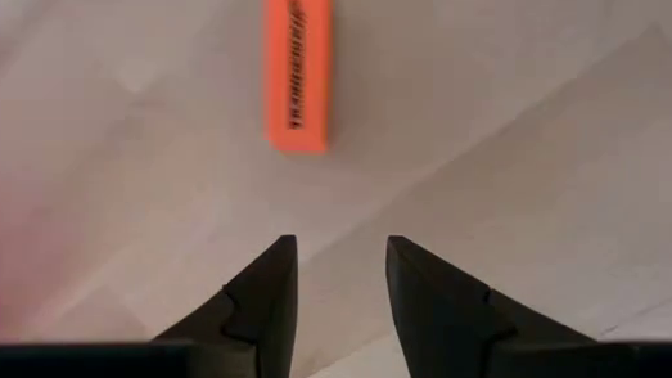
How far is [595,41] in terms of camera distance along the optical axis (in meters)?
0.14

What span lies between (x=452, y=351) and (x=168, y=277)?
0.493ft

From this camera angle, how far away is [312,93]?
0.473 feet

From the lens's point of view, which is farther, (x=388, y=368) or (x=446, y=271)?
(x=388, y=368)

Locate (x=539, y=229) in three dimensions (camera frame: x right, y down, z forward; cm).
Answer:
(7.6, 1.5, 16.1)

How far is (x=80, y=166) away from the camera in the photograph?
17.2 cm

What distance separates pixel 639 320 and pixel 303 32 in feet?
0.55

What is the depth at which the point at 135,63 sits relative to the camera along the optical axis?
6.10 inches

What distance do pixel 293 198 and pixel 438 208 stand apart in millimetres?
56

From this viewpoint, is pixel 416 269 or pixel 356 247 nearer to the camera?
pixel 416 269

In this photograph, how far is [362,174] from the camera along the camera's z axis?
0.16 metres

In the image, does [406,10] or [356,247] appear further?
[356,247]

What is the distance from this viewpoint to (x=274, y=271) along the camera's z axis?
82 millimetres

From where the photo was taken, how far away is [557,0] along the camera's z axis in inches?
5.34

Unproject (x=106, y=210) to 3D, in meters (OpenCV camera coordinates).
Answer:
(-0.102, 0.009, 0.178)

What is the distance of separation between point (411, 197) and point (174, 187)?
0.10 metres

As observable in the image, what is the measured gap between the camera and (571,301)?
0.557 feet

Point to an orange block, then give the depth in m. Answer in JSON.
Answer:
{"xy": [298, 64], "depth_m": 0.144}
